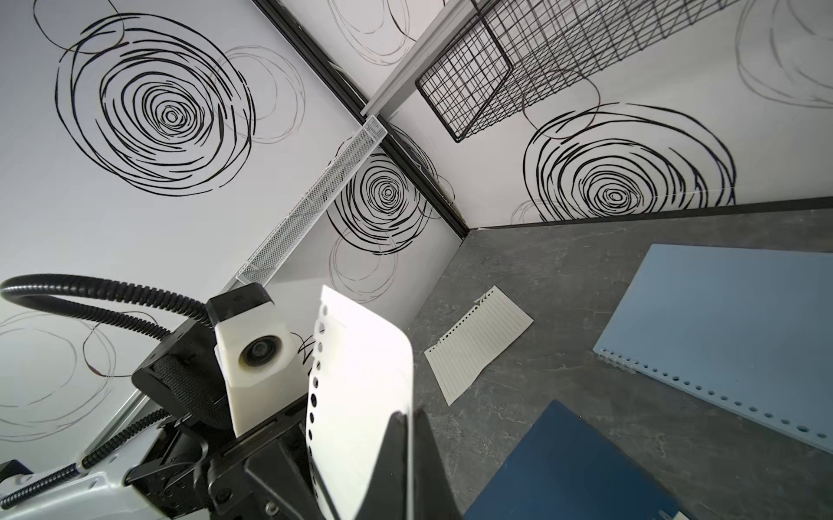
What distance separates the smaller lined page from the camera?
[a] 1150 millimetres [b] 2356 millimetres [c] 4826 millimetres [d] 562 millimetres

d

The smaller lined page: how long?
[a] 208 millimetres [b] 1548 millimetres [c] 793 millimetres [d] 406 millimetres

a

